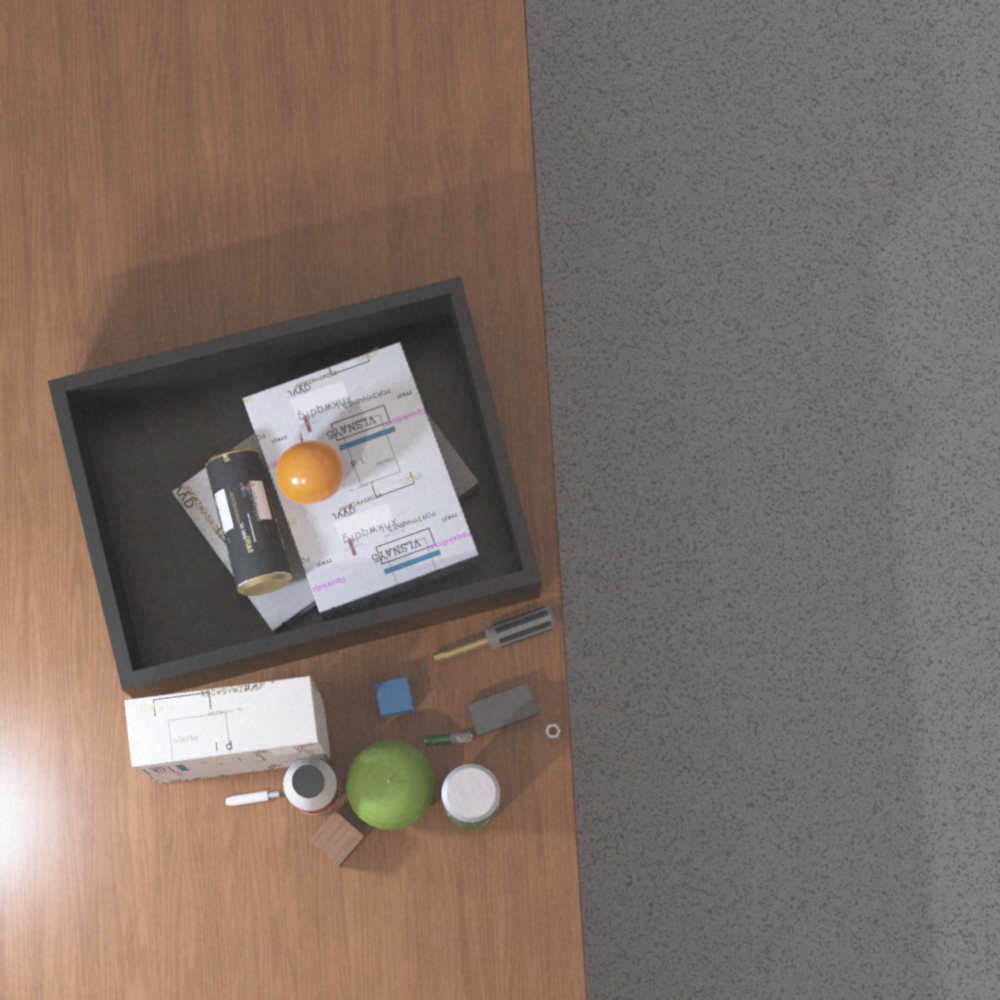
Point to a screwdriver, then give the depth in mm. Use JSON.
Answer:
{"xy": [505, 633], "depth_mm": 2740}

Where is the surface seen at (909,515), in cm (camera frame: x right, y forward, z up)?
(48.8, 340.5, -1.8)

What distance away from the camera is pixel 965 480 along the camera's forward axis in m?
3.412

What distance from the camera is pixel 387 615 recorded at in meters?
2.644

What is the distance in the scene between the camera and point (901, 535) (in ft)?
11.157

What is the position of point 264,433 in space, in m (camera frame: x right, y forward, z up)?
(-0.225, 2.729, 0.063)

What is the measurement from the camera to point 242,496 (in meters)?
2.691

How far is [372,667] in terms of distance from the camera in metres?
2.756

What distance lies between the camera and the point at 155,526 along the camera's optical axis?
2775 mm

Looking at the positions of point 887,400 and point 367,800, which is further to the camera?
point 887,400

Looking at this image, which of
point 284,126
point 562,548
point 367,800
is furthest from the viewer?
point 562,548

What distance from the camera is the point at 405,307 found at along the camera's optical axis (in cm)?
270.5

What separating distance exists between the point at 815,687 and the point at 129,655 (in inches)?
40.23

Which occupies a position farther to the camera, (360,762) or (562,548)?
(562,548)

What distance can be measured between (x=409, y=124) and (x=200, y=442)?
381 mm

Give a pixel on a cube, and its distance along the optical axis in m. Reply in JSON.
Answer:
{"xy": [394, 697], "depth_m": 2.720}

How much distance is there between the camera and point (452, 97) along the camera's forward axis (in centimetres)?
285.2

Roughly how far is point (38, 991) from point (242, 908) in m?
0.207

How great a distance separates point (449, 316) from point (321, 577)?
0.954ft
